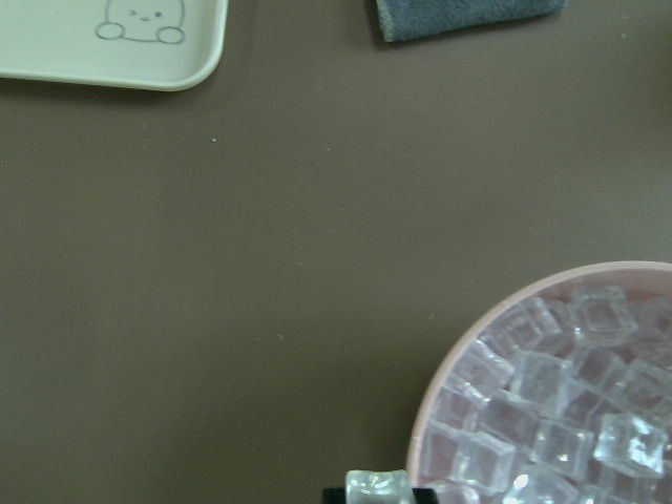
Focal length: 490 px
What distance separates the spot at <420, 179> from the camera? Use millimetres. Answer in JSON.
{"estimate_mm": 311}
Please report the distance between the lens and the spot at <137, 164>. Use millimetres. Answer in JSON.
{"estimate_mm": 316}
Give me the direct distance from the spot at <634, 167> to the spot at <137, 164>. Use millimetres. Answer in JSON.
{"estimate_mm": 320}
I want to know how far the spot at <278, 439> is from the camera. Use millimetres. Answer in JSON.
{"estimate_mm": 295}
Along the viewing direction, how far away is the spot at <186, 177>? Use millimetres. Answer in JSON.
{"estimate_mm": 315}
Tell me the distance from the viewpoint to the spot at <254, 261>. Use millimetres. Answer in JSON.
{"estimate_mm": 308}
Find the depth of the spot at <634, 167>. Use millimetres. Answer in JSON.
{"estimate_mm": 308}
